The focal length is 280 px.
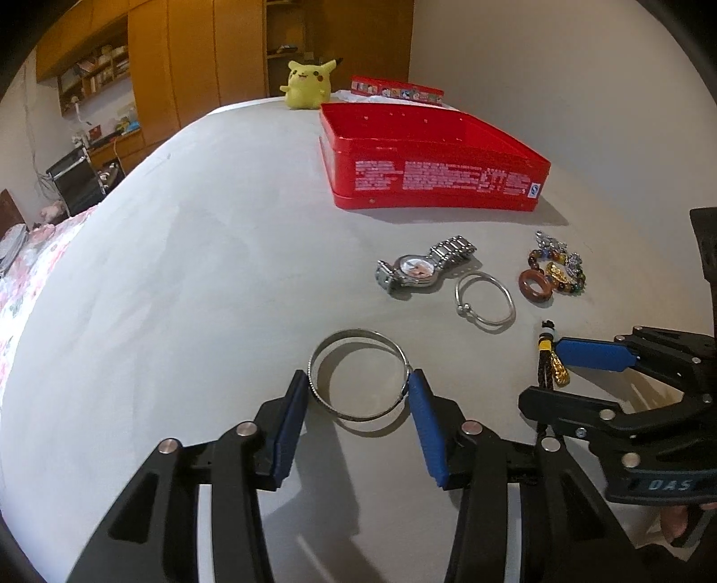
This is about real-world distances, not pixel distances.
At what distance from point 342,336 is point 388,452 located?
0.217ft

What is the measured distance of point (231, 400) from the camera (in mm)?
123

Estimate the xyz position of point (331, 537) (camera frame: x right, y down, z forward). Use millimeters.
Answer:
(-12, 97, 84)

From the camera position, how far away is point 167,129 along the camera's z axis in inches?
57.63

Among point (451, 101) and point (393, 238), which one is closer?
point (393, 238)

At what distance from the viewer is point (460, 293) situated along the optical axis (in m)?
0.18

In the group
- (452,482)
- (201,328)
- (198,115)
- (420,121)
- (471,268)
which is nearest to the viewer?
(452,482)

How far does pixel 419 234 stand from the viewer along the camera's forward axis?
8.63 inches

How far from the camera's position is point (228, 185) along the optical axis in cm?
27.5

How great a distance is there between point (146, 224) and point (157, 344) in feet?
0.60

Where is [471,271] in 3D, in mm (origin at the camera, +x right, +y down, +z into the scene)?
(81, -24, 189)

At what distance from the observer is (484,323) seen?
0.16 metres

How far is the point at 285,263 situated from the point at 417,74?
2744 millimetres

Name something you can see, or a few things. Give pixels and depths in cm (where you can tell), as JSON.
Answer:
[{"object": "wide silver bangle", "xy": [359, 375]}, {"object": "white table", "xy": [202, 269], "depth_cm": 18.4}, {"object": "yellow plush toy", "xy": [309, 85], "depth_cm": 54.7}]

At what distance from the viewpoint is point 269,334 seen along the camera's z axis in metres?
0.15

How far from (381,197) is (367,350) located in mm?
153

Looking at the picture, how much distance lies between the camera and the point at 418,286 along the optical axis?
0.580 feet

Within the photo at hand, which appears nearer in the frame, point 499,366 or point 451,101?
point 499,366
